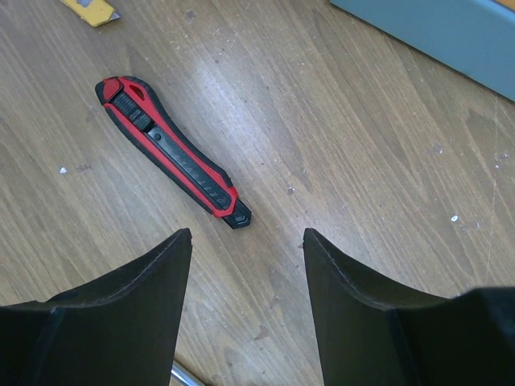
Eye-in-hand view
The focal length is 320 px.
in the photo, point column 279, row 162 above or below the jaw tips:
above
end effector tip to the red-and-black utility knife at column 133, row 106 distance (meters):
0.156
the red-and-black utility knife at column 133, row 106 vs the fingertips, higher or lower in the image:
higher
